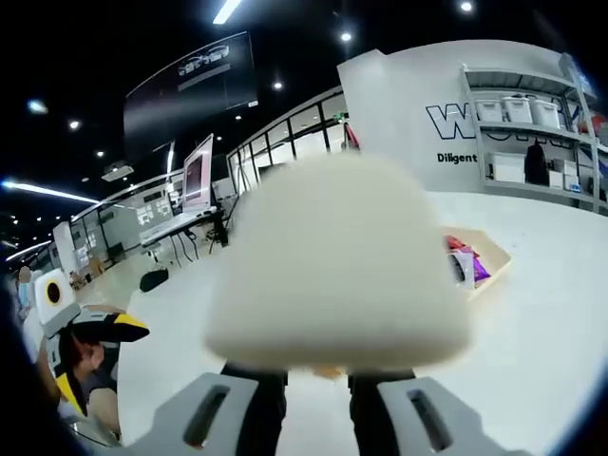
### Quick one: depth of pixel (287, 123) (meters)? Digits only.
3.934

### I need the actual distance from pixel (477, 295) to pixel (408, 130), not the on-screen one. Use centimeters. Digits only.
244.0

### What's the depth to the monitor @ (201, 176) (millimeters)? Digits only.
560

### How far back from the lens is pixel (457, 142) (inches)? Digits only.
67.6

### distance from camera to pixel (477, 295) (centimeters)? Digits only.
18.2

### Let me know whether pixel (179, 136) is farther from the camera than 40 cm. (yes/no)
yes

